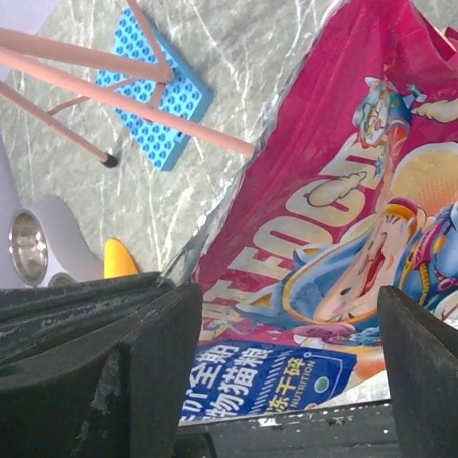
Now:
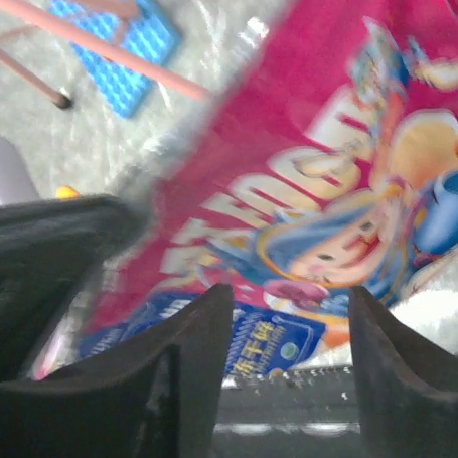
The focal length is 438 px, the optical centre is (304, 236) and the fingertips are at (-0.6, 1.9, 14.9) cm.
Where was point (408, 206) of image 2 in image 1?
[423, 231]
